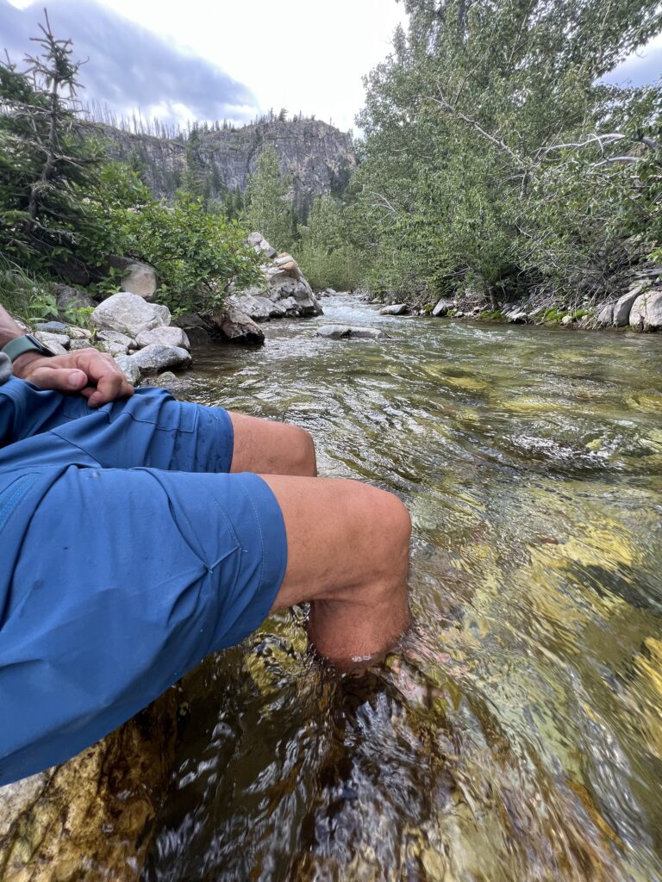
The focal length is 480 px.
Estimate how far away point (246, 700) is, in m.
1.278
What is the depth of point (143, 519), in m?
1.080
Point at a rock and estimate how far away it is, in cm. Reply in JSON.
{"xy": [129, 314], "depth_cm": 380.6}
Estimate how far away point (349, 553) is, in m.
1.196
